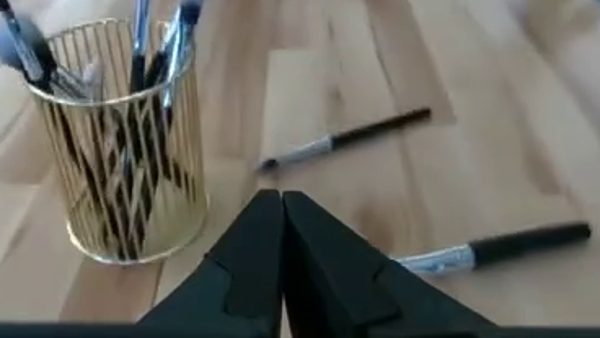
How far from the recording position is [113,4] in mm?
492

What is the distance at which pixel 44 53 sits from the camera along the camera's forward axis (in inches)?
8.15

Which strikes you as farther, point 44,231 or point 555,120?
point 555,120

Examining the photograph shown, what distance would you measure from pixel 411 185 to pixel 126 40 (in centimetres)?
18.2

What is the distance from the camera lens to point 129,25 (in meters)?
0.265

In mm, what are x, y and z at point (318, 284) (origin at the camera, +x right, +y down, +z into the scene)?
(2, 16, 78)

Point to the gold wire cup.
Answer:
[118, 139]

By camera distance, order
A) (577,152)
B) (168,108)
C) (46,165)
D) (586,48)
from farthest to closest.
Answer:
(586,48) > (577,152) > (46,165) > (168,108)

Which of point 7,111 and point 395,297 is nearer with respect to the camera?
point 395,297

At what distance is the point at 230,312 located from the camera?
60 mm

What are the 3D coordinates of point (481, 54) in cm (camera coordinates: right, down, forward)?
(14.6, -9.3, 44.0)

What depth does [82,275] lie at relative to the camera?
0.257 metres

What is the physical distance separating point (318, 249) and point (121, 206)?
0.616 feet

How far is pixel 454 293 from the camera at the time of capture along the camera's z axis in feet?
0.868

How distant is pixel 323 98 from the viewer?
382 millimetres

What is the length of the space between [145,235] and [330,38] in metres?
0.261

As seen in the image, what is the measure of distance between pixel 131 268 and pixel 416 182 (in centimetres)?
17.0

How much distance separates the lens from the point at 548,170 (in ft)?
1.097
